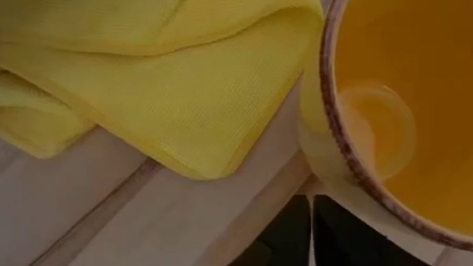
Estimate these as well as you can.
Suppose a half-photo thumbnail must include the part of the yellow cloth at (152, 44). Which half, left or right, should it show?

left

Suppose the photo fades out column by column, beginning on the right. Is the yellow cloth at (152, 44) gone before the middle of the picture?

no

